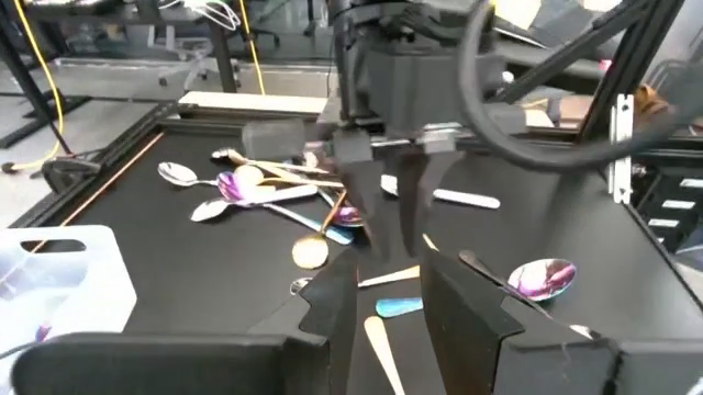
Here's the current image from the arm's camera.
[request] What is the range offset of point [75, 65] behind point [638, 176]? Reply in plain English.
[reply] Taking point [638, 176] as the reference, point [75, 65] is farther away by 264.5 cm.
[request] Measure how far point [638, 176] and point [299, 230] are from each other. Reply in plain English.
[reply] The distance separating point [638, 176] and point [299, 230] is roughly 55.9 cm.
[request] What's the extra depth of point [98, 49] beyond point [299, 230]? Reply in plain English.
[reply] Point [98, 49] sits deeper in the scene than point [299, 230], by 275.6 cm.
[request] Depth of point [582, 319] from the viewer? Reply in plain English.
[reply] Point [582, 319] appears at a camera distance of 34.3 cm.
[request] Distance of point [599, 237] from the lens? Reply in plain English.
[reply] Point [599, 237] appears at a camera distance of 42.9 cm.
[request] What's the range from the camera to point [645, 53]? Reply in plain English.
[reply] The range from the camera to point [645, 53] is 45.9 cm.
